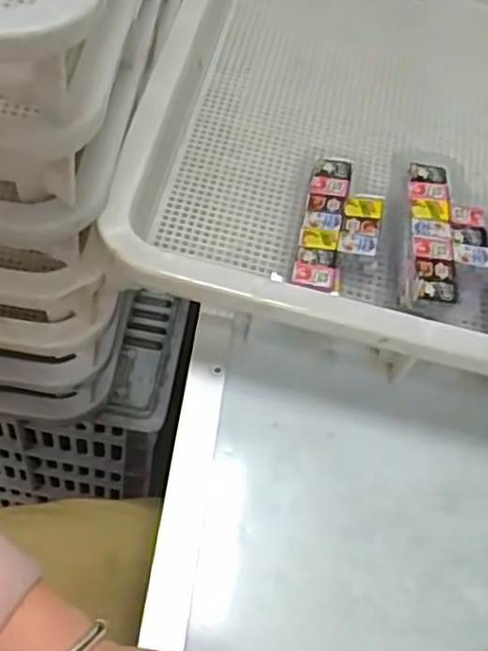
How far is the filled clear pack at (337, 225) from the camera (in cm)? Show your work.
Edge pixels: (348, 159), (322, 291)
True size ≈ 9.4 cm
Size in pixels = √((348 − 322)² + (291 − 159)²) = 135 px
Focal length ≈ 700 px
Depth = focal length × true size ÷ size in pixels = 700 × 9.4 ÷ 135 = 48.7 cm
